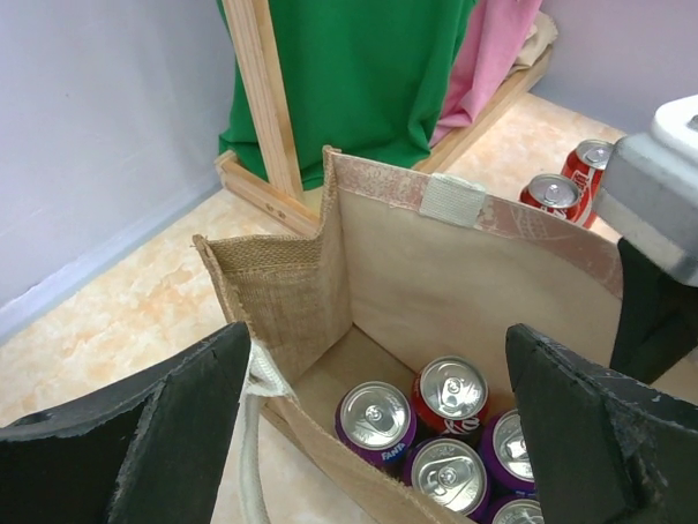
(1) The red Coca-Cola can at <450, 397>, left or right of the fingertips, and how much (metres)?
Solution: Roughly 0.06 m right.
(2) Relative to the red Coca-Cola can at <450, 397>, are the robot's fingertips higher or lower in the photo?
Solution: In the photo, the robot's fingertips appear higher than the red Coca-Cola can at <450, 397>.
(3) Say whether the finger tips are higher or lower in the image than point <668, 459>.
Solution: The finger tips are higher in the image.
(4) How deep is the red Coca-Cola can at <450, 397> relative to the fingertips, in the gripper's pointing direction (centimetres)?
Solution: Approximately 8 cm.
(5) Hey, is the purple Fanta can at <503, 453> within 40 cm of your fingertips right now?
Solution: yes
